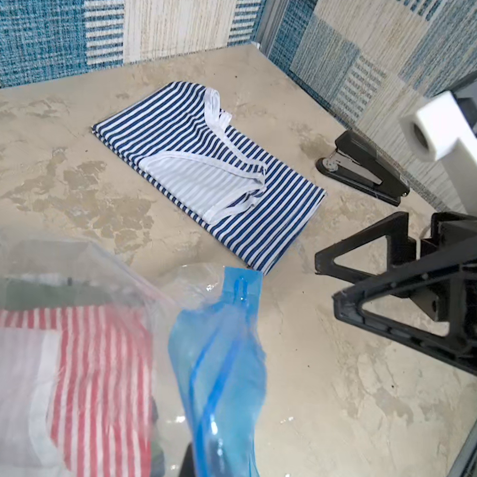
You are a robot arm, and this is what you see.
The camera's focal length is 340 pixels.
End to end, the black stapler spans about 128 mm.
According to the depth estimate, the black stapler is 553 mm from the camera.
